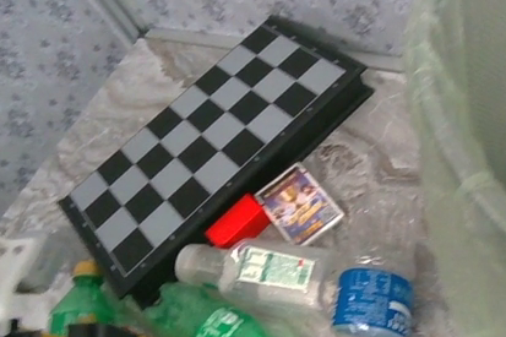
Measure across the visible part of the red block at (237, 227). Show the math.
Actual size ≈ 6.0 cm
Edges: (217, 247), (260, 206)
Size in pixels = √((260 - 217)² + (247 - 206)²) = 59 px
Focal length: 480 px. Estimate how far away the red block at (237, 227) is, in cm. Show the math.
Depth = focal length × actual size / size in pixels = 480 × 6.0 / 59 = 48.8 cm
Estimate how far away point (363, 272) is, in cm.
38.2
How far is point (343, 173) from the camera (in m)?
0.516
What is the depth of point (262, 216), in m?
0.497
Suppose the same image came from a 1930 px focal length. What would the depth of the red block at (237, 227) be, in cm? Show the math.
Depth = focal length × actual size / size in pixels = 1930 × 6.0 / 59 = 196.3 cm
